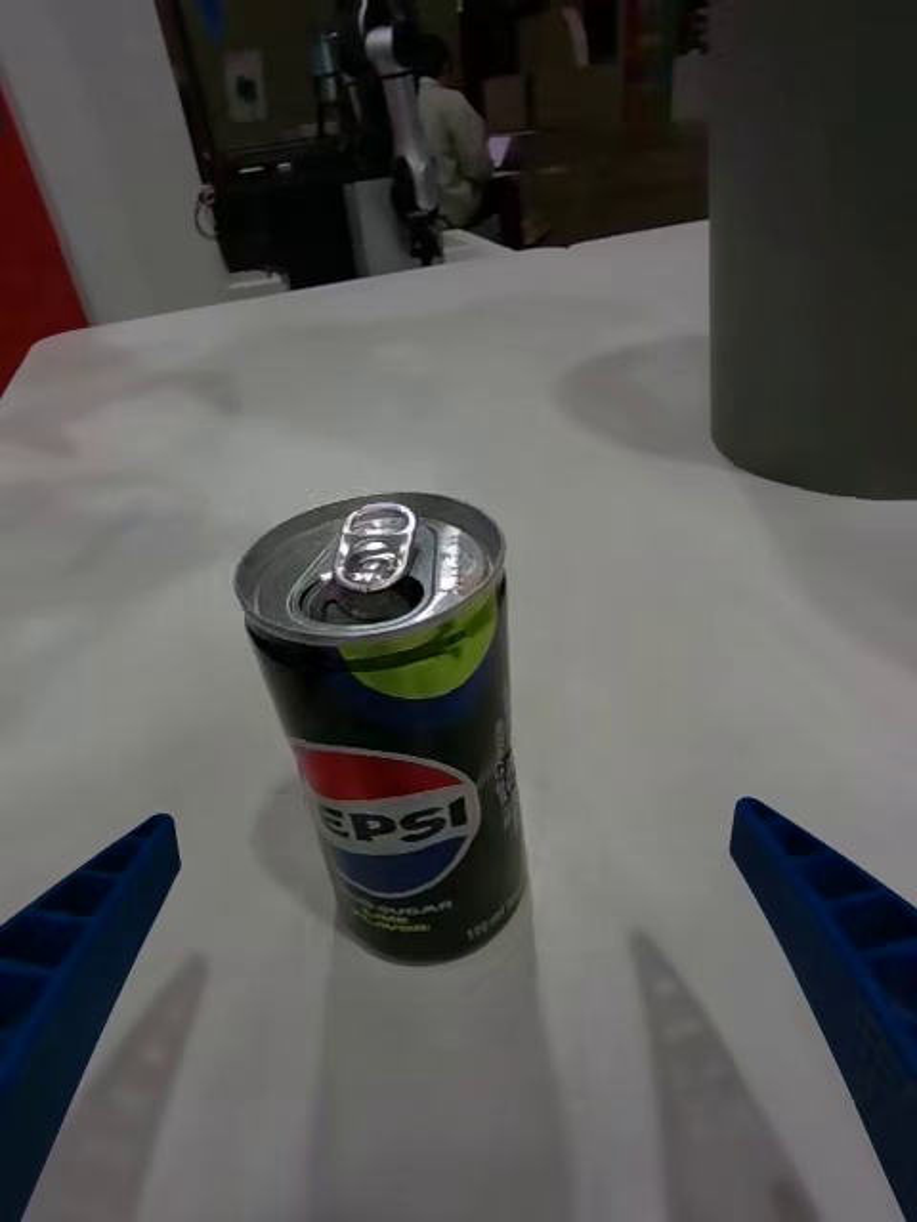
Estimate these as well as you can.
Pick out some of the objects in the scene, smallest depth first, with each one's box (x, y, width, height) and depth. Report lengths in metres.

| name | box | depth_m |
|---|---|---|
| black pepsi can | [235, 493, 290, 469] | 0.126 |
| dark gray cylinder | [711, 0, 206, 498] | 0.279 |

